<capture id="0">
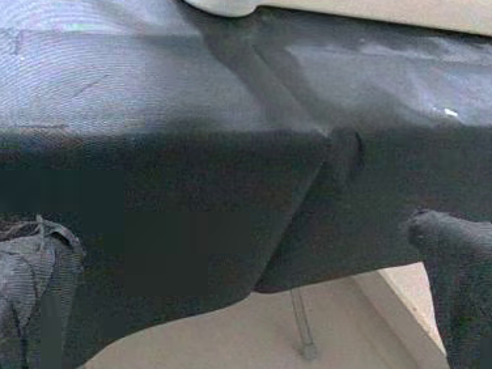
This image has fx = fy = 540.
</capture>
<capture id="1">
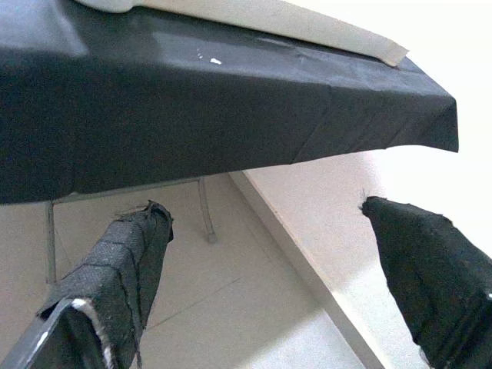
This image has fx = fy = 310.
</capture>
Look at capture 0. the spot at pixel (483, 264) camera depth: 8.5 cm
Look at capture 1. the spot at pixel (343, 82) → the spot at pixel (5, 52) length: 30.1 cm
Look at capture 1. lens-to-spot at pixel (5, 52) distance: 14.6 cm
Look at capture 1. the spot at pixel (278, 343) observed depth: 88.6 cm
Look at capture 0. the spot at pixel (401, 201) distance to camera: 29.2 cm
